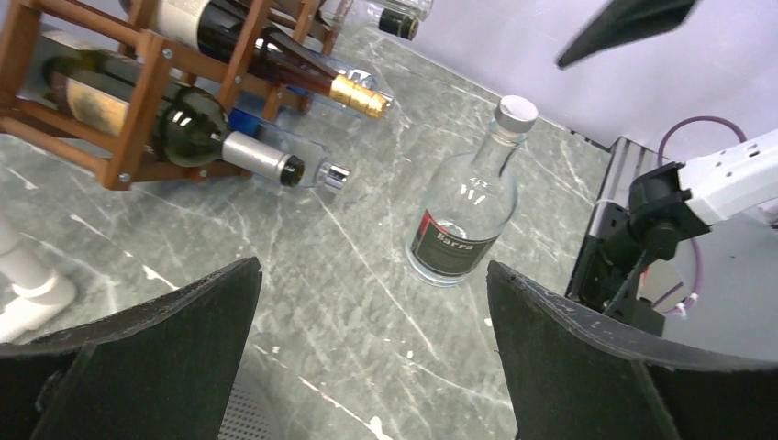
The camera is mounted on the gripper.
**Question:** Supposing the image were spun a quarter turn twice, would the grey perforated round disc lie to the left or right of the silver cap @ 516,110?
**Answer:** right

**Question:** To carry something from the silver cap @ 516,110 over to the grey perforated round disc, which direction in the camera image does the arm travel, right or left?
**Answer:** left

